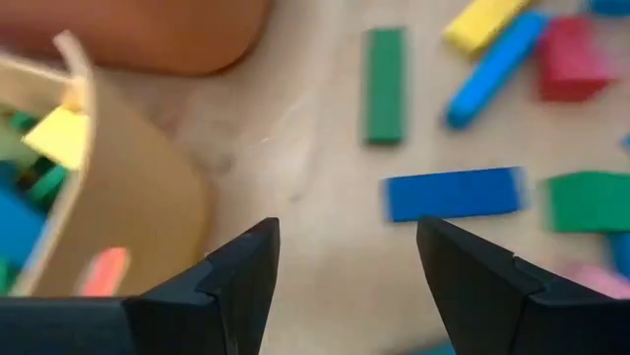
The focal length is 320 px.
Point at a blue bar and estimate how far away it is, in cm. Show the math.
Location: (452, 192)
Edges: (384, 200), (521, 189)
Apparent size = sqrt((521 - 384)^2 + (200 - 189)^2) = 137 px
Physical size: about 7.3 cm
Depth = focal length * physical size / apparent size = 320 * 7.3 / 137 = 17.1 cm
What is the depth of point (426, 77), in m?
0.204
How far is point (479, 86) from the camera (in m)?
0.175
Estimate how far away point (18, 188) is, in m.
0.182
